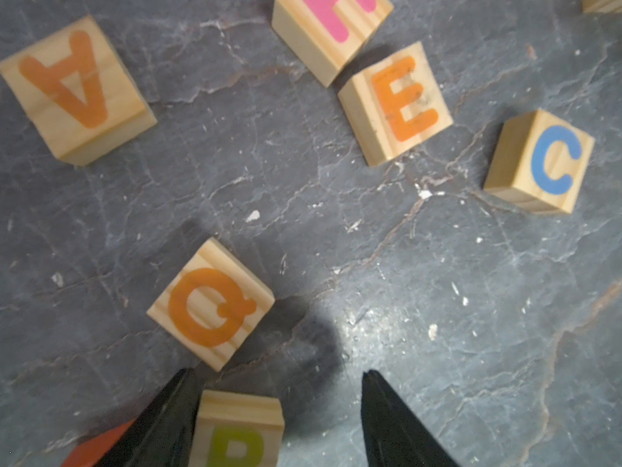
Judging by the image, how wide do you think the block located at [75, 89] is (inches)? 1.2in.
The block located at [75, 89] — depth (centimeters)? 7.9cm.
